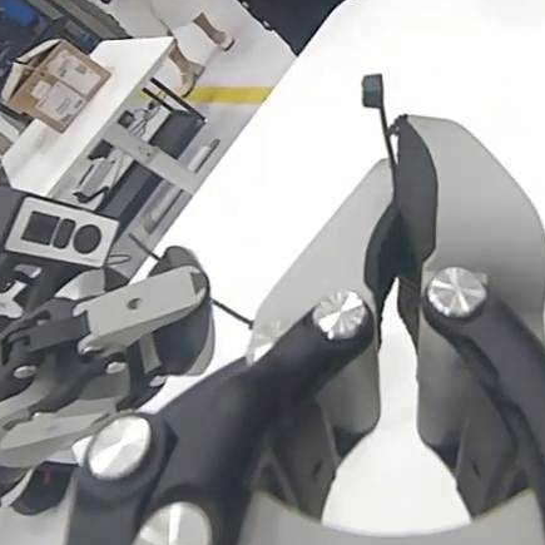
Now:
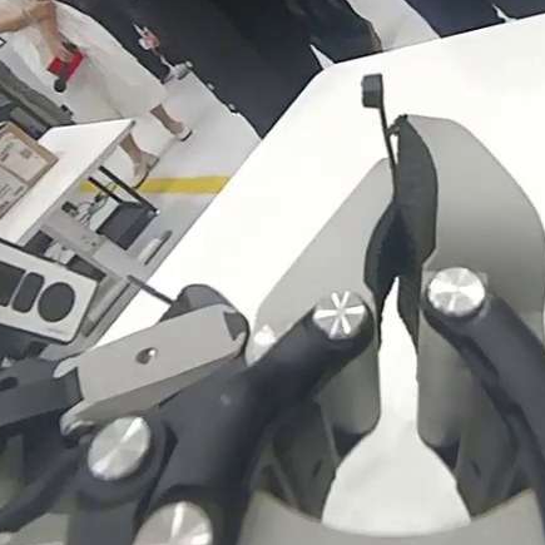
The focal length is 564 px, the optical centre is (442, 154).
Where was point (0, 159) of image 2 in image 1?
[59, 75]
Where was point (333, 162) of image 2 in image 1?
[343, 100]
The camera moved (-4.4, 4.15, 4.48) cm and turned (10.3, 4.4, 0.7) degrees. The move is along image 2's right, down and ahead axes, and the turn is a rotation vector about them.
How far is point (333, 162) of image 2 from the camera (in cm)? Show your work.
In image 1: (343, 100)
Lens distortion: small
With the camera's turn undone = (343, 100) rotated by (-10.3, -4.4, -0.7) degrees = (298, 203)
Disparity in y = 203 - 162 = 41 px
Pixels from centre = 203 - 154 = 49 px
Depth = (focal length * move down - pixels from centre * move ahead) / disparity = (564 * 4.15 - 49 * 4.48) / 41 = (2340.6 - 219.52) / 41 = 2121.08 / 41 = 51.7 cm
